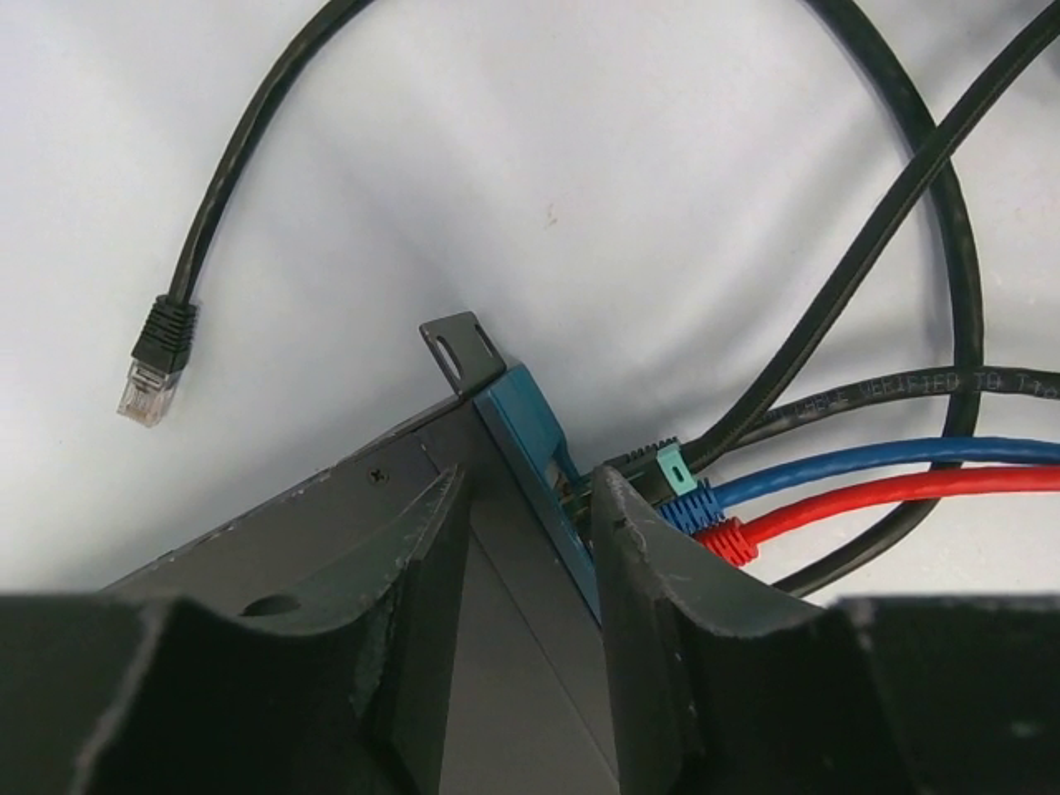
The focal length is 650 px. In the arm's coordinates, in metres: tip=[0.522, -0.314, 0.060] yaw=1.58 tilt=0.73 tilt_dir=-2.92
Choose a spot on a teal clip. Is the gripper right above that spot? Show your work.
Teal clip: pixel (683, 481)
Going straight down, the gripper lands at: (528, 478)
Error right in the image ≈ 0.036 m
Error up in the image ≈ -0.002 m
Image right, in the arm's axes = (cos(yaw), sin(yaw)) = (cos(1.58), sin(1.58)) = (-0.009, 1.000)
Image up, in the arm's axes = (-sin(yaw), cos(yaw)) = (-1.000, -0.009)
Move = error right · image right + error up · image up = 0.036 · (-0.009, 1.000) + (-0.002) · (-1.000, -0.009) = (0.002, 0.036) m
Target = tip + move = (0.522, -0.314) + (0.002, 0.036) = (0.524, -0.278) m
Distance to move = √(0.002² + 0.036²) = 0.036 m
Lined up (within 0.02 m)? 0.036 ≥ 0.02, so no
